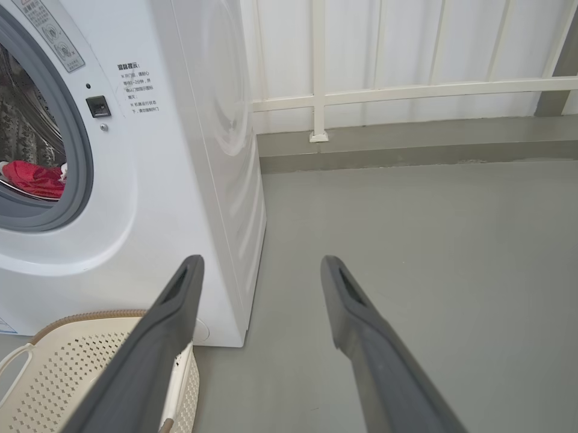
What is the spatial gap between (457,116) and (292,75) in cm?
66.7

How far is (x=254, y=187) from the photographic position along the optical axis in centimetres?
68.0

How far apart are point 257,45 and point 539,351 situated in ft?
3.497

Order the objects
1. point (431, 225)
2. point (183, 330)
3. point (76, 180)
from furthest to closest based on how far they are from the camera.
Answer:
point (431, 225)
point (76, 180)
point (183, 330)

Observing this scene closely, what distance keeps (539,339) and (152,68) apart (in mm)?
713

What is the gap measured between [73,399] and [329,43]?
1.185 metres

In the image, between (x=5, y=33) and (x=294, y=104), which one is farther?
(x=294, y=104)

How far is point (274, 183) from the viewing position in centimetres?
106.9

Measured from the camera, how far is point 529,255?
70.6 centimetres

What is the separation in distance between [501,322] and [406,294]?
0.161 metres

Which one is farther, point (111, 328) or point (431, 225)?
point (431, 225)

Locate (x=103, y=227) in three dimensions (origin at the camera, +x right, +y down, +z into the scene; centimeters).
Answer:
(-26.6, 1.7, 39.2)

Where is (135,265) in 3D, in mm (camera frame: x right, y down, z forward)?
(-226, 74, 410)

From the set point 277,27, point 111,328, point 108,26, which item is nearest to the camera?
point 108,26

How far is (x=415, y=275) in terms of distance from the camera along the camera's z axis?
680 millimetres

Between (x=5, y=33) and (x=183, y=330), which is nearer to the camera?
(x=183, y=330)

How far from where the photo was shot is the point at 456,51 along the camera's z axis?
1.041m

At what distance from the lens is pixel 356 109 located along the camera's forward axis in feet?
3.926

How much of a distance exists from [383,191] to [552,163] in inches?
21.89

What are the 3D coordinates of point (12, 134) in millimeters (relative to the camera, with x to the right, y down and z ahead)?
(-532, -160, 493)

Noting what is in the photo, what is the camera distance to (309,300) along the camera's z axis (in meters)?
0.636

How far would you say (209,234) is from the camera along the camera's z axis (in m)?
0.372

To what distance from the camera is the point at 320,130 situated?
1.104 m
